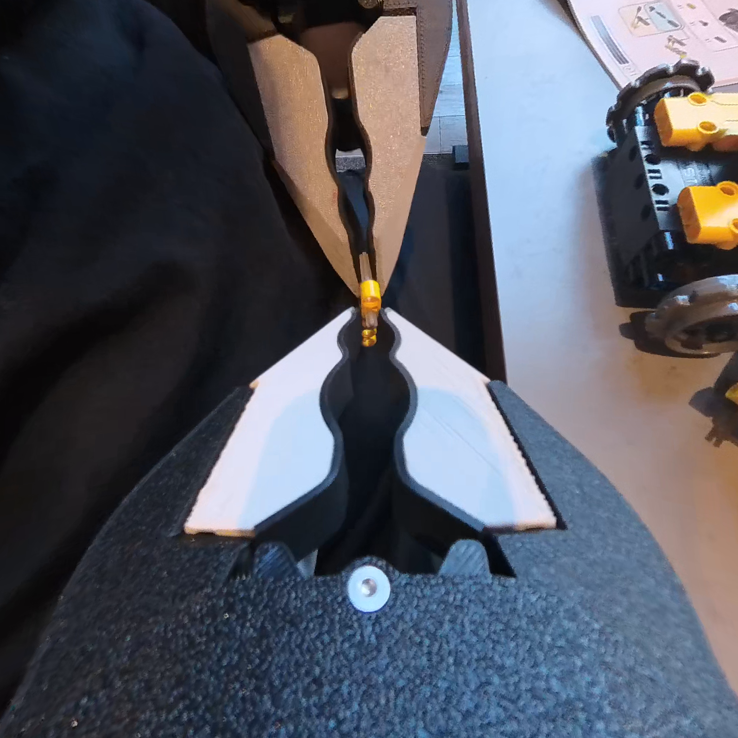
What's the z-distance of point (230, 506) from the camera, in millimeters? Spell it out.

Sixty-eight millimetres

How far is it from point (579, 23) over to point (40, 147), in millimeters? Spell it out.

Three hundred one millimetres

Quick one: depth of point (269, 140), in millimeters? Spell it out.

One hundred forty millimetres

distance camera point (140, 204)
Give it in millimeters. Spell it out.

One hundred seventeen millimetres

In this picture, how far from the camera is point (23, 594), in millimeters? Spell it out.

Ninety-nine millimetres

Please tell me the depth of point (579, 23) as seen from the camera. Give it in millimeters. Spell it out.

Two hundred twenty-four millimetres

Determine whether point (713, 370) or point (40, 147) is closer to the camera.

Point (40, 147)

